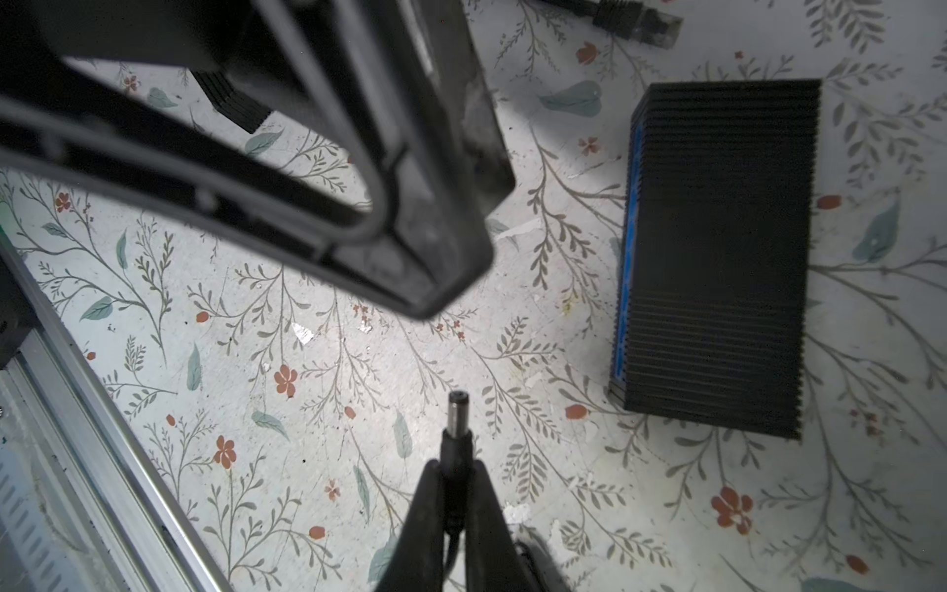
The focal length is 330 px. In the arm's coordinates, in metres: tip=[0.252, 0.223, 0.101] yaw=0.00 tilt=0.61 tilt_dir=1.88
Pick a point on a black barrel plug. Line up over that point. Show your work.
Black barrel plug: at (457, 425)
Spot straight below the gripper: (452, 478)
Gap right in the picture ≈ 0.004 m
Gap up in the picture ≈ 0.016 m
Picture right, in the arm's axes = (cos(yaw), sin(yaw)) = (cos(0.00), sin(0.00)) = (1.000, 0.000)
Picture up, in the arm's axes = (-sin(yaw), cos(yaw)) = (0.000, 1.000)
Move = gap right * picture right + gap up * picture up = 0.004 * (1.000, 0.000) + 0.016 * (0.000, 1.000) = (0.004, 0.016) m
Goal = tip + move = (0.252, 0.223) + (0.004, 0.016) = (0.256, 0.239) m
Distance to move = sqrt(0.004^2 + 0.016^2) = 0.016 m
Already lined up (within 0.02 m)? 0.016 < 0.02, so yes
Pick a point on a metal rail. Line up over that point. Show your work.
Metal rail: at (102, 435)
Spot straight below the gripper: (452, 478)
Gap right in the picture ≈ -0.284 m
Gap up in the picture ≈ -0.033 m, ignoring height (the point only appears above the landing spot because of the viewpoint)
Picture right, in the arm's axes = (cos(yaw), sin(yaw)) = (cos(0.00), sin(0.00)) = (1.000, 0.000)
Picture up, in the arm's axes = (-sin(yaw), cos(yaw)) = (0.000, 1.000)
Move = gap right * picture right + gap up * picture up = -0.284 * (1.000, 0.000) + (-0.033) * (0.000, 1.000) = (-0.284, -0.033) m
Goal = tip + move = (0.252, 0.223) + (-0.284, -0.033) = (-0.032, 0.190) m
Distance to move = sqrt((-0.284)^2 + (-0.033)^2) = 0.286 m
Already lined up (within 0.02 m)? 0.286 >= 0.02, so no
